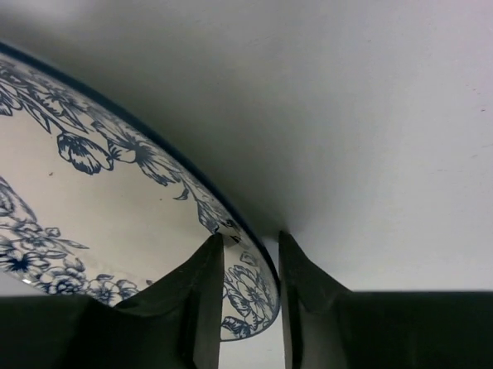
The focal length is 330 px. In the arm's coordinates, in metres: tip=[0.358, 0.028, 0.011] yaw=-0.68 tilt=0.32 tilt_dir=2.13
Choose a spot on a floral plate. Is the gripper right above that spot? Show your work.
Floral plate: pixel (105, 208)
Where the gripper would land: (253, 239)
Error right in the image ≈ -0.068 m
Error up in the image ≈ 0.012 m
Image right, in the arm's axes = (cos(yaw), sin(yaw)) = (cos(-0.68), sin(-0.68)) = (0.778, -0.629)
Image up, in the arm's axes = (-sin(yaw), cos(yaw)) = (0.629, 0.778)
Move = error right · image right + error up · image up = -0.068 · (0.778, -0.629) + 0.012 · (0.629, 0.778) = (-0.045, 0.052) m
Goal = tip + move = (0.358, 0.028) + (-0.045, 0.052) = (0.313, 0.080) m
Length of the move = √((-0.045)² + 0.052²) = 0.069 m
Lined up (within 0.02 m)? 0.069 ≥ 0.02, so no
